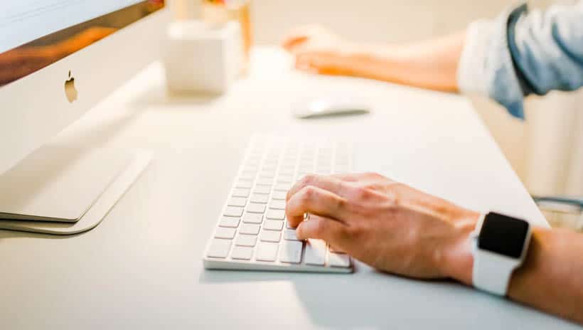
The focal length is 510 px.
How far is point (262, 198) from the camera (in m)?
0.518
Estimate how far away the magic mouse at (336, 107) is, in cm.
82.9
